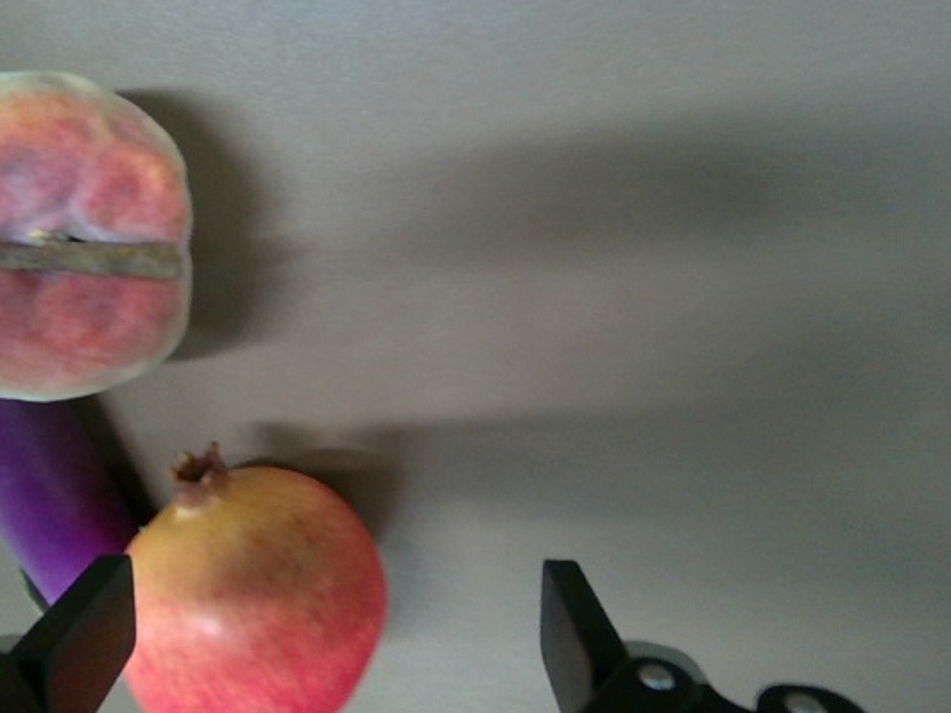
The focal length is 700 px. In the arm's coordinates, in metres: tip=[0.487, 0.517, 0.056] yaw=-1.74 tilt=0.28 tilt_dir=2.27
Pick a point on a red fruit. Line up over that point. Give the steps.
Red fruit: at (260, 579)
Where the gripper would land: (386, 455)
Gap right in the image ≈ -0.022 m
Gap up in the image ≈ -0.006 m
Image right, in the arm's axes = (cos(yaw), sin(yaw)) = (cos(-1.74), sin(-1.74)) = (-0.168, -0.986)
Image up, in the arm's axes = (-sin(yaw), cos(yaw)) = (0.986, -0.168)
Move = gap right × image right + gap up × image up = -0.022 × (-0.168, -0.986) + (-0.006) × (0.986, -0.168) = (-0.002, 0.023) m
New position = tip + move = (0.487, 0.517) + (-0.002, 0.023) = (0.485, 0.540) m
Distance to move = √((-0.002)² + 0.023²) = 0.023 m
Already lined up (within 0.02 m)? 0.023 ≥ 0.02, so no
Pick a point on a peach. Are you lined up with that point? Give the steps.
Peach: at (24, 217)
Where the gripper would land: (386, 455)
Gap right in the image ≈ -0.063 m
Gap up in the image ≈ 0.085 m
Image right, in the arm's axes = (cos(yaw), sin(yaw)) = (cos(-1.74), sin(-1.74)) = (-0.168, -0.986)
Image up, in the arm's axes = (-sin(yaw), cos(yaw)) = (0.986, -0.168)
Move = gap right × image right + gap up × image up = -0.063 × (-0.168, -0.986) + 0.085 × (0.986, -0.168) = (0.094, 0.048) m
New position = tip + move = (0.487, 0.517) + (0.094, 0.048) = (0.581, 0.565) m
Distance to move = √(0.094² + 0.048²) = 0.106 m
Lined up (within 0.02 m)? 0.106 ≥ 0.02, so no
